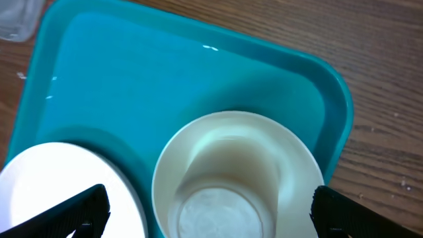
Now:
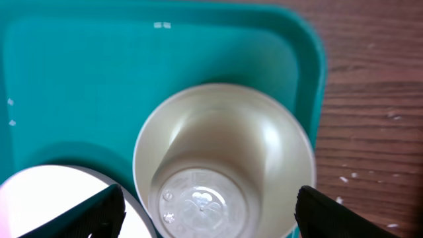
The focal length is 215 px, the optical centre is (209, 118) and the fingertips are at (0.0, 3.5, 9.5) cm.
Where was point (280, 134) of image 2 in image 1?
[296, 171]
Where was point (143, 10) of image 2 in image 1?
[195, 31]
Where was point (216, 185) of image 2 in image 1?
[233, 204]
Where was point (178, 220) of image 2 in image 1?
[193, 231]
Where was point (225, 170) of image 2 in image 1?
[243, 191]
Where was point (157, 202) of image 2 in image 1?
[179, 211]
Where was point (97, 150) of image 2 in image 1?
[115, 141]
